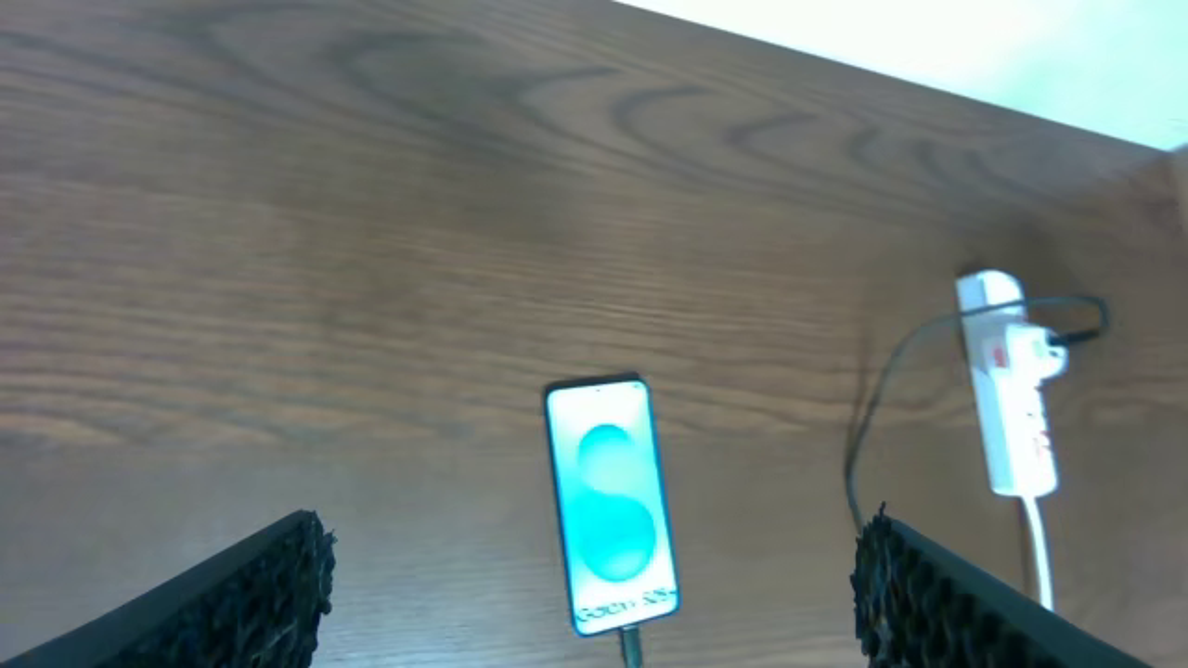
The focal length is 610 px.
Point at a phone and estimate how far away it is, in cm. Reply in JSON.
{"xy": [600, 423], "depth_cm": 40.6}
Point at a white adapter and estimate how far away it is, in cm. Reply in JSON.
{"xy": [1016, 359], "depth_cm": 51.3}
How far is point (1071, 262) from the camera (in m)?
0.667
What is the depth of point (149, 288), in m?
0.330
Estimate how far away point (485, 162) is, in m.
0.422
